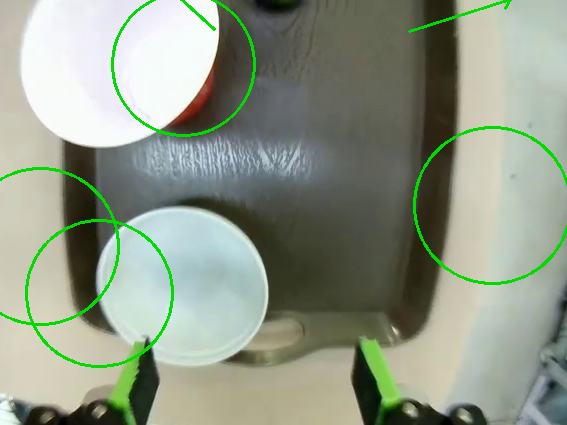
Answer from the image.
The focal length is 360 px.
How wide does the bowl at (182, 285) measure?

0.118 m

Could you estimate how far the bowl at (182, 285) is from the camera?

0.272 m

